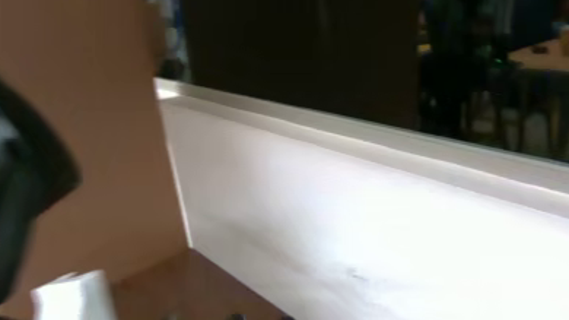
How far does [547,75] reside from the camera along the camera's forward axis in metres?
2.479

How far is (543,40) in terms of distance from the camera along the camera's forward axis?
2444mm

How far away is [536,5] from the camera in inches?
95.35

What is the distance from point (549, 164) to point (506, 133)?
2433mm

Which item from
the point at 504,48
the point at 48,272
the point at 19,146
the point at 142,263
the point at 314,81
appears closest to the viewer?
the point at 19,146

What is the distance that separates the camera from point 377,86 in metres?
1.448

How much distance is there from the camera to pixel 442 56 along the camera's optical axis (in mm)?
2775

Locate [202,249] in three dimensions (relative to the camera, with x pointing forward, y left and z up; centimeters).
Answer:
(108.1, 19.0, -20.5)

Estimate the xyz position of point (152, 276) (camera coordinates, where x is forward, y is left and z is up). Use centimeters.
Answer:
(101.8, 28.8, -25.5)

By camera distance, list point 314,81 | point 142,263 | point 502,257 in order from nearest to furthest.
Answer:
point 502,257 < point 142,263 < point 314,81

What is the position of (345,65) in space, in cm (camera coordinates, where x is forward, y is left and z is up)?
(133.0, -16.7, 26.3)

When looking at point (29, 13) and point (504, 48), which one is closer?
point (29, 13)

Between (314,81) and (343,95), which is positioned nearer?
(314,81)

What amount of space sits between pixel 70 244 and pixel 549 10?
244.9 centimetres

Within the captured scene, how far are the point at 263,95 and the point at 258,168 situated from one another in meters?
0.406

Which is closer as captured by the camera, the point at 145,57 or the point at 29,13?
the point at 29,13

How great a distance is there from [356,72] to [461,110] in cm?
171.1

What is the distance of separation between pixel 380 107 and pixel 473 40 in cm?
150.5

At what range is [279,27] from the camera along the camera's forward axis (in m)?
1.146

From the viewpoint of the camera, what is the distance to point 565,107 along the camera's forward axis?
246.1 centimetres

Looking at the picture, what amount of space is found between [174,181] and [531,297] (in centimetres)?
77.0

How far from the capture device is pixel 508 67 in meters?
2.598

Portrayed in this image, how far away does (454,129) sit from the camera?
2.902 metres
